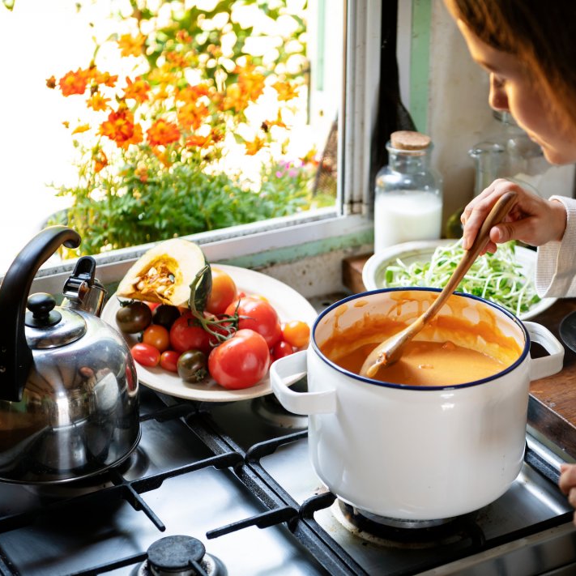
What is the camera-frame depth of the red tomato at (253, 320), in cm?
124.9
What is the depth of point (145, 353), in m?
1.190
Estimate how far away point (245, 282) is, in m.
1.241
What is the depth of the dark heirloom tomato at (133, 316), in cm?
121.5
